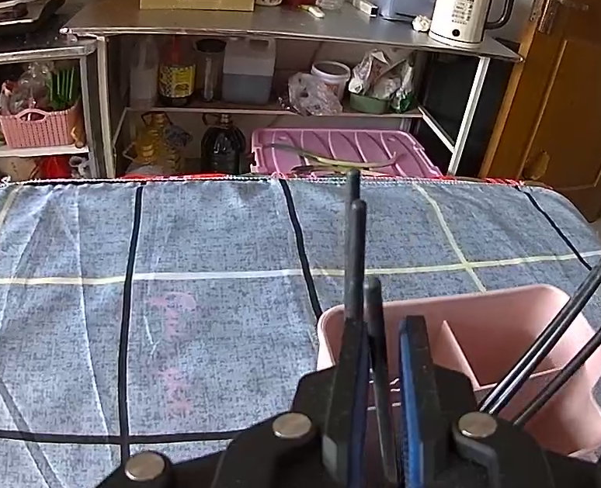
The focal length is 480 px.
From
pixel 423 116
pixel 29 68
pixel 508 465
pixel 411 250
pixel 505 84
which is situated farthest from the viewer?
pixel 423 116

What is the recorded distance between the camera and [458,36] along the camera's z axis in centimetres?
110.1

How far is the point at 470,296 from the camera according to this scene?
0.240 metres

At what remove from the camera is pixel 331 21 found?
3.833 feet

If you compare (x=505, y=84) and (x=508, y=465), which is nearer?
(x=508, y=465)

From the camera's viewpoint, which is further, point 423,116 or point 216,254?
point 423,116

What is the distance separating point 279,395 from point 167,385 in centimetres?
8.2

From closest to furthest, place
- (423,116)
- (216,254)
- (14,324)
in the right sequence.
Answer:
(14,324) → (216,254) → (423,116)

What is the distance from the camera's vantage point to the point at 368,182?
0.558m

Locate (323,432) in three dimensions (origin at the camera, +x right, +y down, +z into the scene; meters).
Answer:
(0.003, 0.034, 0.081)

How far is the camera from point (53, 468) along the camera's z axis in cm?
26.5

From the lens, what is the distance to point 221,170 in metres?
1.571

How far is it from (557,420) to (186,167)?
147.2 cm

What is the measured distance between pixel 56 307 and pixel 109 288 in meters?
0.052

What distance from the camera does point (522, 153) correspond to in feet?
4.654

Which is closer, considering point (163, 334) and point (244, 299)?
point (163, 334)

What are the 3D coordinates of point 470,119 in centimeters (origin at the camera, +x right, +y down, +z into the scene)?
(47.8, -35.4, 126.8)

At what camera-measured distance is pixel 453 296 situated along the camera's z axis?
9.41 inches

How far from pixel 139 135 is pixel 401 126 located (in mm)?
873

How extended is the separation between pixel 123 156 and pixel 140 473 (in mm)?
1399

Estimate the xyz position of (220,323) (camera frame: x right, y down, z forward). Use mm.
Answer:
(-66, 64, 384)

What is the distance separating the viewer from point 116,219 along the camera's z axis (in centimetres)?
46.2

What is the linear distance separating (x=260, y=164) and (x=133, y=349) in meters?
1.006
